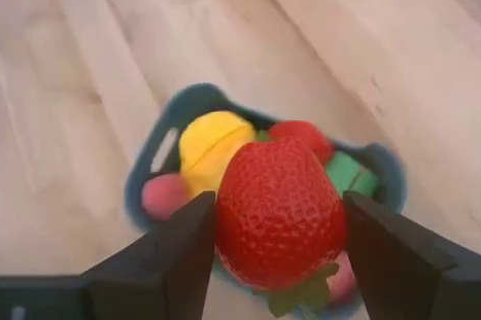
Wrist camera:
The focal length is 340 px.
Check whether the width of the red strawberry at 280,224 is under 2.5 cm.
(A) No
(B) Yes
=> A
Tell me the distance from the viewpoint to the red strawberry at 280,224.
(A) 9.1 cm
(B) 1.9 cm
(C) 4.2 cm
(D) 0.9 cm
=> A
